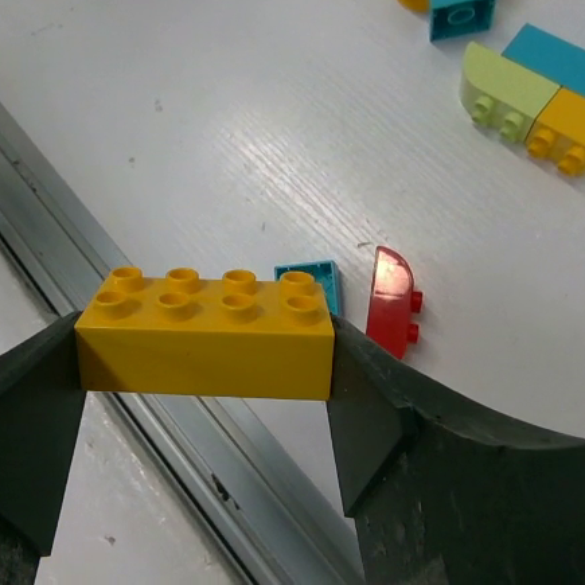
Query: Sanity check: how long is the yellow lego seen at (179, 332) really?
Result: It's about 6.2 centimeters long.
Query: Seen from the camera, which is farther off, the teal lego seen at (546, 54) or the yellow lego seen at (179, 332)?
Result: That's the teal lego.
